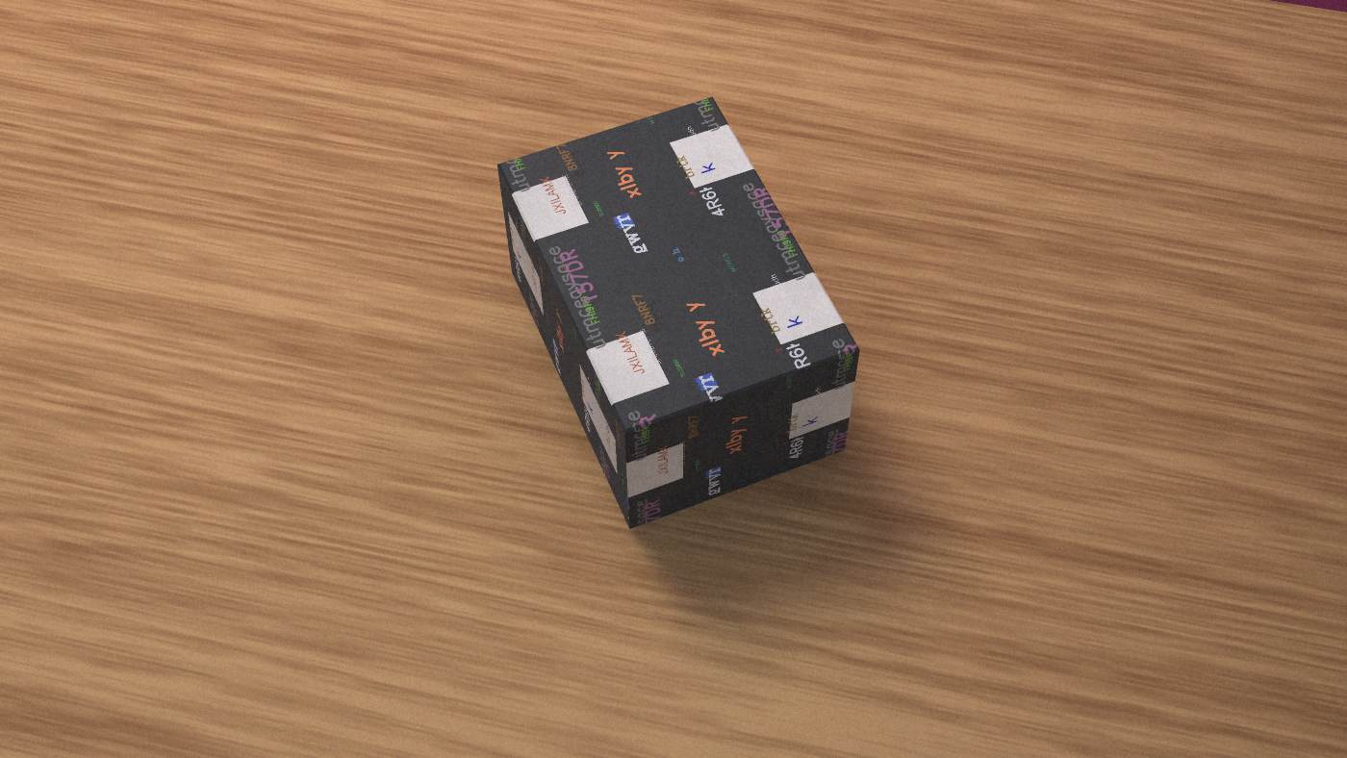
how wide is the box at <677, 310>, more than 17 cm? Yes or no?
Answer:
no
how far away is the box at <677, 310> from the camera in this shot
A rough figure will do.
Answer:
54 cm
